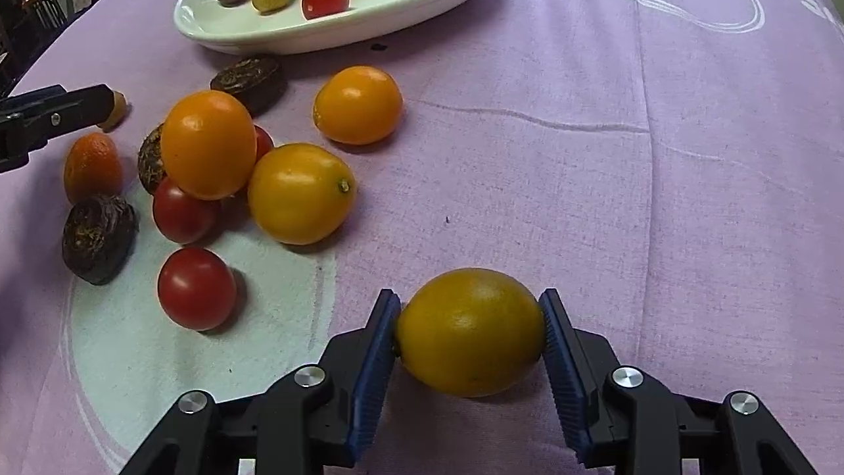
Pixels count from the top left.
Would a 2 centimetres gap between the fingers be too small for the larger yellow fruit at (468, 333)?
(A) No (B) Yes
(B)
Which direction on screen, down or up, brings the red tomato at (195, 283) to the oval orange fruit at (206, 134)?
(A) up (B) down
(A)
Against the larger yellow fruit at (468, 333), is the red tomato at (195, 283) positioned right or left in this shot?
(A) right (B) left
(B)
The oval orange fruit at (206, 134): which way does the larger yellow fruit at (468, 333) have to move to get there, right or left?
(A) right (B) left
(B)
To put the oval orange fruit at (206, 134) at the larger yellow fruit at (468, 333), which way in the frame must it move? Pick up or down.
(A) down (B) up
(A)
